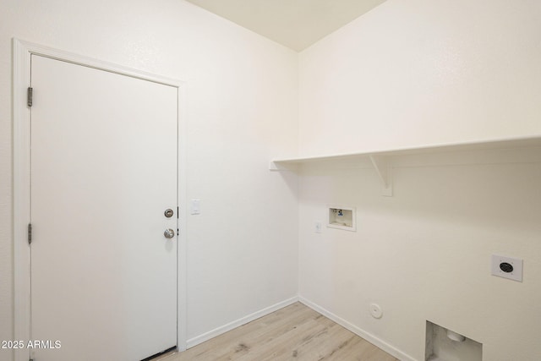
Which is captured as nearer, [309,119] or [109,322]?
[109,322]

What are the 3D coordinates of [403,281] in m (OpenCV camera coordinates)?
(0.96, 0.73, 1.66)

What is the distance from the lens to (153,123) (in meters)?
1.64

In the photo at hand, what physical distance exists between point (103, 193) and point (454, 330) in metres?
2.37

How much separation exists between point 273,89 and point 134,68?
4.00ft

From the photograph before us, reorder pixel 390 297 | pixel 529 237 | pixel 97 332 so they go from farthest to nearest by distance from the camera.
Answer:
pixel 390 297 > pixel 97 332 > pixel 529 237

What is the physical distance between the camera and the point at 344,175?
2.05 meters

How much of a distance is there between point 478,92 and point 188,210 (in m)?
2.06

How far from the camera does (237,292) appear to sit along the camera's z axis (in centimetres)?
205

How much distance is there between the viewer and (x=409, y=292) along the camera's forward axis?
5.35 ft

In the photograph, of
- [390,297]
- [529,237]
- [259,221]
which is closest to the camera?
[529,237]

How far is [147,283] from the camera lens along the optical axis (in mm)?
1626

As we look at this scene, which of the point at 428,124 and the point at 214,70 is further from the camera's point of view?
the point at 214,70

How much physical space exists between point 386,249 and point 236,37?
7.17ft

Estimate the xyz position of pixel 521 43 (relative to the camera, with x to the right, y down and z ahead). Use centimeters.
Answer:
(133, -73, 122)

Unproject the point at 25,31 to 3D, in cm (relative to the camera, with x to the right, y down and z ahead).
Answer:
(-134, -81, 125)

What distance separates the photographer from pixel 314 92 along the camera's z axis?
2.34 m

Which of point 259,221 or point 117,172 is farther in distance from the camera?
point 259,221

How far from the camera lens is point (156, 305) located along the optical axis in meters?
1.66

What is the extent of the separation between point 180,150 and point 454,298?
2.08m

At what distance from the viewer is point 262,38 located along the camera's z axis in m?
2.22

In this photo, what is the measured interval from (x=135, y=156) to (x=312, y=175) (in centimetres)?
157

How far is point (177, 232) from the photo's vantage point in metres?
1.74
